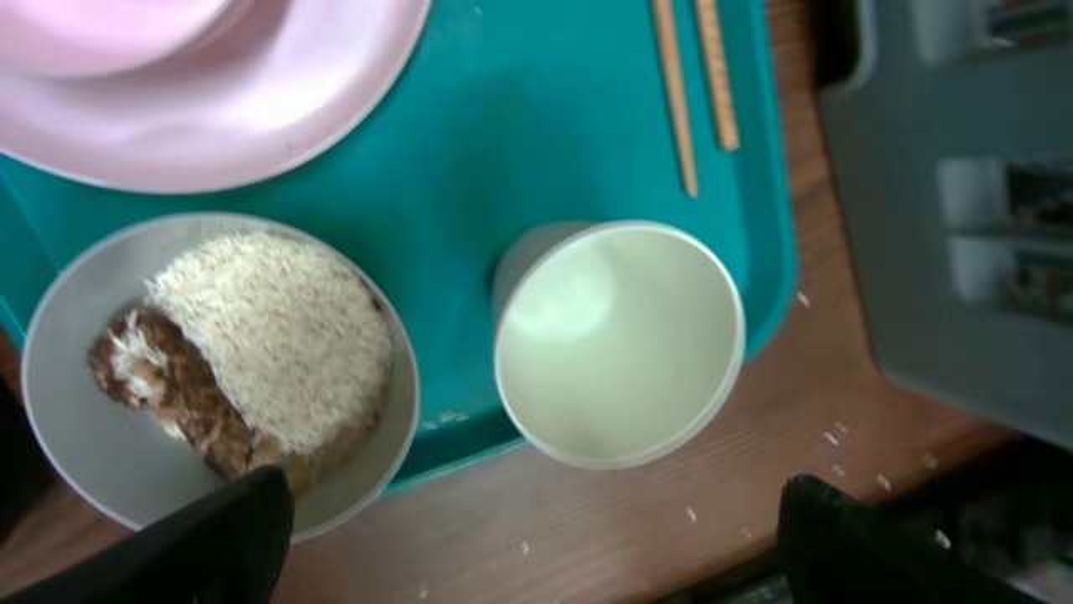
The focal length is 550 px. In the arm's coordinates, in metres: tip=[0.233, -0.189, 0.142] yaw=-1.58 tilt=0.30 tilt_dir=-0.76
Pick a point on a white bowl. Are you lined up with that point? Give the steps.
White bowl: pixel (136, 470)
Where the gripper would land: (465, 301)
Offset right in the image: about -0.118 m
Offset up in the image: about -0.046 m
Image right, in the arm's axes = (cos(yaw), sin(yaw)) = (cos(-1.58), sin(-1.58)) = (-0.009, -1.000)
Image up, in the arm's axes = (-sin(yaw), cos(yaw)) = (1.000, -0.009)
Move = offset right * image right + offset up * image up = -0.118 * (-0.009, -1.000) + (-0.046) * (1.000, -0.009) = (-0.045, 0.118) m
New position = tip + move = (0.233, -0.189) + (-0.045, 0.118) = (0.188, -0.071) m
Length of the move = sqrt((-0.045)^2 + 0.118^2) = 0.126 m
Lined up (within 0.02 m)? 0.126 >= 0.02, so no
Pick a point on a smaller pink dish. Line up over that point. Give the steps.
Smaller pink dish: pixel (69, 39)
Where the gripper would land: (465, 301)
Offset right in the image: about -0.132 m
Offset up in the image: about 0.097 m
Image right, in the arm's axes = (cos(yaw), sin(yaw)) = (cos(-1.58), sin(-1.58)) = (-0.009, -1.000)
Image up, in the arm's axes = (-sin(yaw), cos(yaw)) = (1.000, -0.009)
Move = offset right * image right + offset up * image up = -0.132 * (-0.009, -1.000) + 0.097 * (1.000, -0.009) = (0.098, 0.131) m
New position = tip + move = (0.233, -0.189) + (0.098, 0.131) = (0.331, -0.058) m
Length of the move = sqrt(0.098^2 + 0.131^2) = 0.164 m
Lined up to begin with (within 0.02 m)? 0.164 >= 0.02, so no
